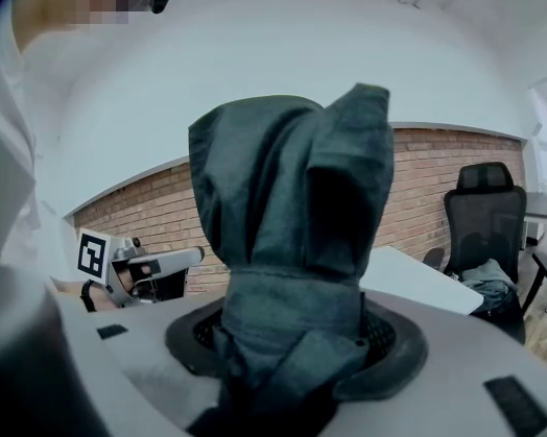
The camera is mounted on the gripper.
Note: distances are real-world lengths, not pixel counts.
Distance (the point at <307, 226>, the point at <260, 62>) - 991mm
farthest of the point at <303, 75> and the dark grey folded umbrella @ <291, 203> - The point at <303, 75>
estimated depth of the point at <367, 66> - 530mm
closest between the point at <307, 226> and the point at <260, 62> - The point at <307, 226>
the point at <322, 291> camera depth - 61mm
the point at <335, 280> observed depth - 63mm
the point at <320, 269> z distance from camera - 62mm
